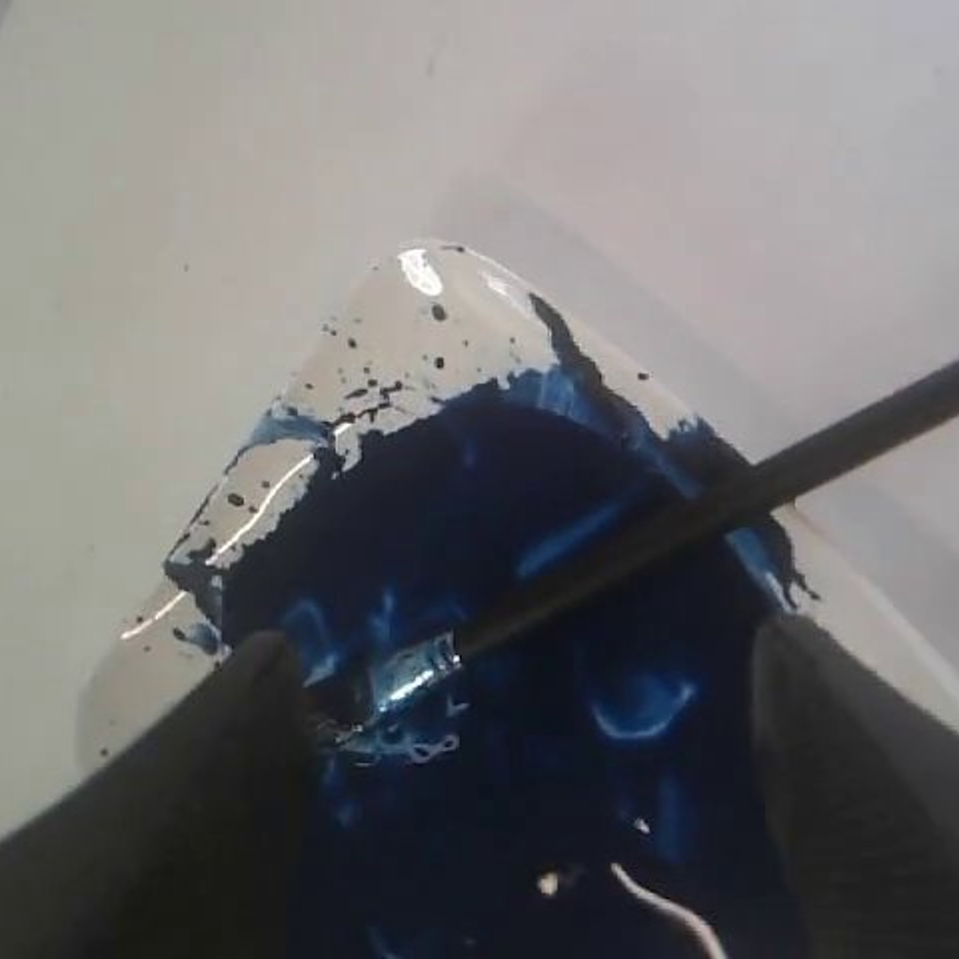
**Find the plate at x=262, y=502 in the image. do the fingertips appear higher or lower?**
lower

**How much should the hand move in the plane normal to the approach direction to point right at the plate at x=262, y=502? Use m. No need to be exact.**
left: 0.08; down: 0.06

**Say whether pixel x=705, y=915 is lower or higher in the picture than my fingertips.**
lower

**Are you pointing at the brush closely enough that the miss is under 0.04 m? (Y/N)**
N

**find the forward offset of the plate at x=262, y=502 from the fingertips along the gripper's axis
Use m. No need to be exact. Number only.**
0.20

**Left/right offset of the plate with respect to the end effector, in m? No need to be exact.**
left: 0.08

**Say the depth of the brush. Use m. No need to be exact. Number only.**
0.24

